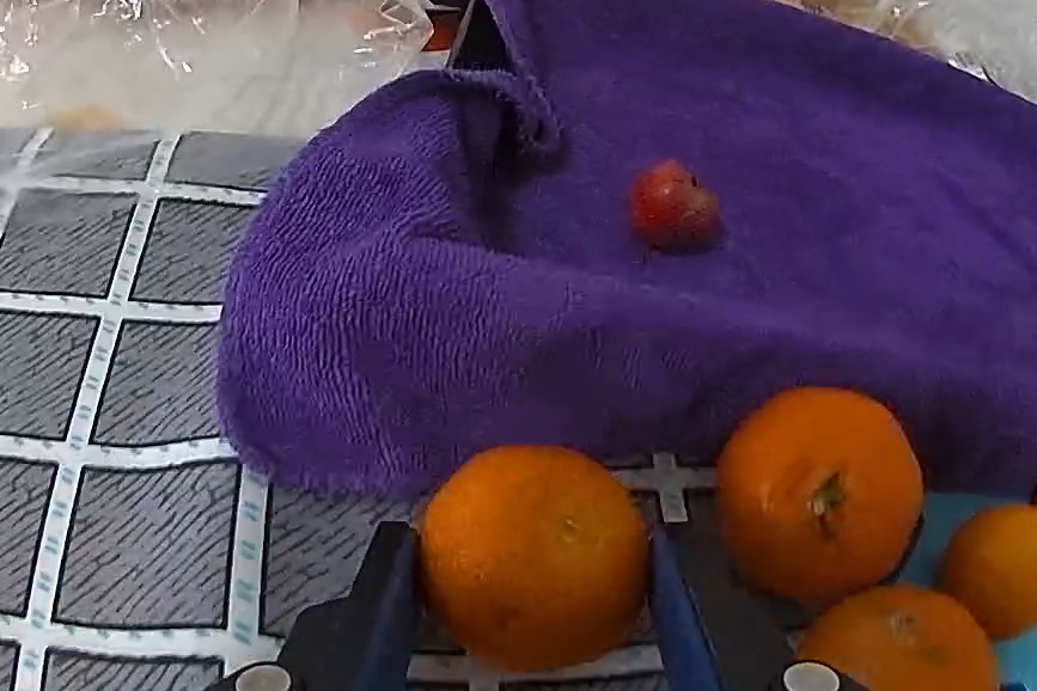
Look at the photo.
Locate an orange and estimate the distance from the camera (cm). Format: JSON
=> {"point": [535, 556], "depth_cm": 10.4}
